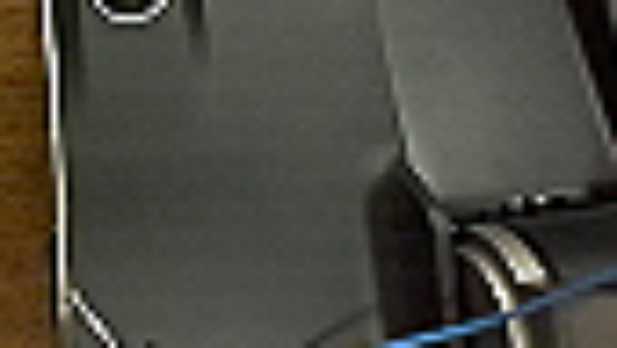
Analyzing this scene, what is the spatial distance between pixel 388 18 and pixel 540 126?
0.15 metres

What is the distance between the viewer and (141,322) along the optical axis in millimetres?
408

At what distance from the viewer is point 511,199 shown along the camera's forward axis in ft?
1.63

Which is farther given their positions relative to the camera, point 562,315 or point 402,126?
point 402,126

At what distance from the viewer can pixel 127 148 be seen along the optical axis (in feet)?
1.37

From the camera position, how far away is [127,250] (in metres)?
0.41

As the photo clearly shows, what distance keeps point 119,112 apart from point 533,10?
339 mm

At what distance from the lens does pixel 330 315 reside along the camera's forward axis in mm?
429

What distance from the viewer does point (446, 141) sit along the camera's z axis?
0.49 metres

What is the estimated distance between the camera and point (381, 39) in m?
0.47

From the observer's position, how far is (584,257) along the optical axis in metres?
0.37

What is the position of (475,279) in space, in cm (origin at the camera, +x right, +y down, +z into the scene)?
(9.4, 5.9, 38.3)

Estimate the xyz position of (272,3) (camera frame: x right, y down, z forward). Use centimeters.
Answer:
(-2.6, -12.0, 45.4)

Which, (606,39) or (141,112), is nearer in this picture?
(141,112)

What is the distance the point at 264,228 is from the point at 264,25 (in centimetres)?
14.0

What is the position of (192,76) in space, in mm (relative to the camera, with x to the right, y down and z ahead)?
(-78, -66, 434)

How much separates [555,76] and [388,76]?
15.6 cm

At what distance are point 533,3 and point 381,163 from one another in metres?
0.21

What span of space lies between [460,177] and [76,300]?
277mm

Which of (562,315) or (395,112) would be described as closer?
(562,315)

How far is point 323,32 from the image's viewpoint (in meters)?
0.46
